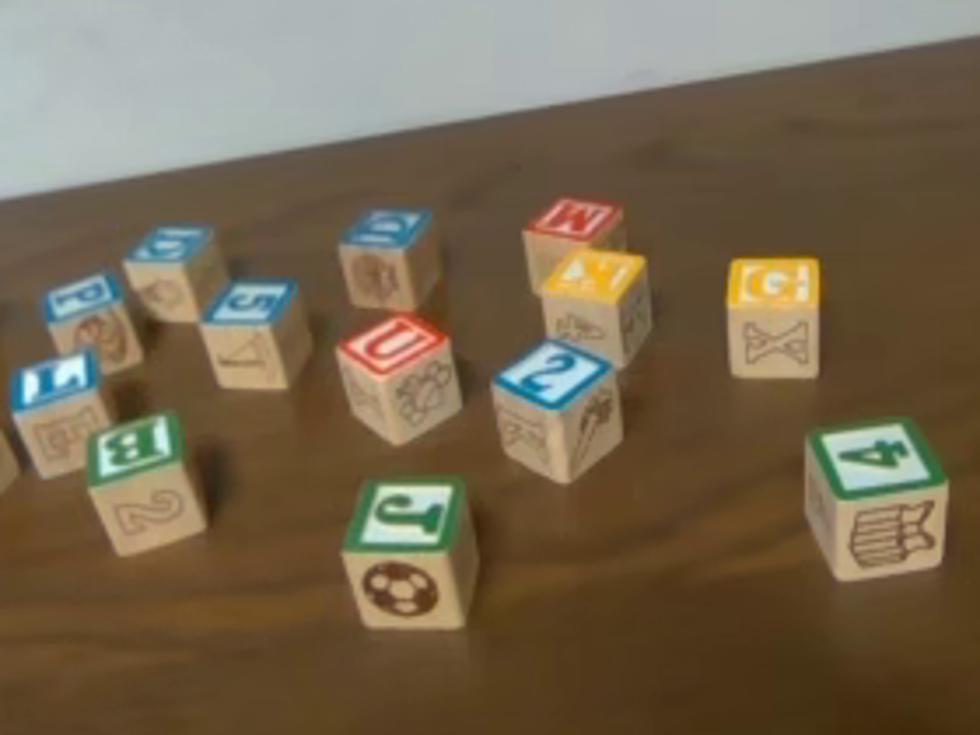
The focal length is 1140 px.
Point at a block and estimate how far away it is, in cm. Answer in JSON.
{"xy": [880, 495], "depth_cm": 29.7}
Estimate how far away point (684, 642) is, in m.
0.30
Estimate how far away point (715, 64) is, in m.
0.61
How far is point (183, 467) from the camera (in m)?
0.36
